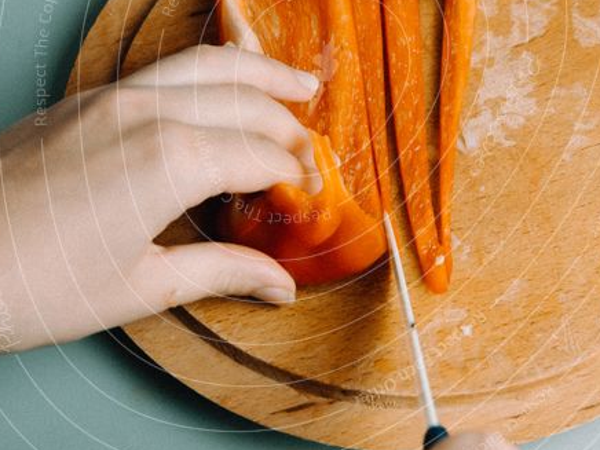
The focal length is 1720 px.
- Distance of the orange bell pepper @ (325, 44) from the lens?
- 60.9 cm.
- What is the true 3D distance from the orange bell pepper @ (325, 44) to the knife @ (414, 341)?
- 11.4 cm.
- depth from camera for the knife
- 56.1 cm.
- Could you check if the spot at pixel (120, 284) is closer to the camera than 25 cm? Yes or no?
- No.
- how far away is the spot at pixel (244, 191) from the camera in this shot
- 57.1 cm.
